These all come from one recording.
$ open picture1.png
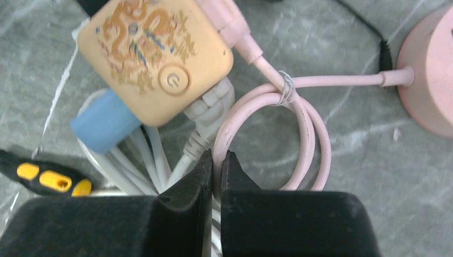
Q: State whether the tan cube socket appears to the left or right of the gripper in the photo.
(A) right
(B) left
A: B
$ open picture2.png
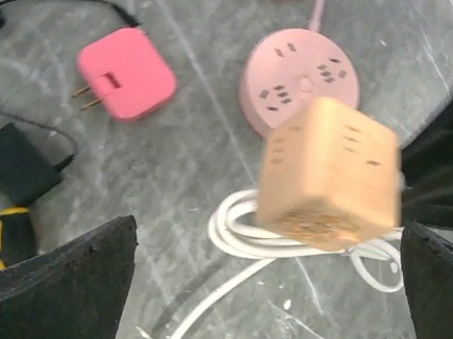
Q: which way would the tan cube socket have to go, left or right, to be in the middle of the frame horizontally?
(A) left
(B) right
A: A
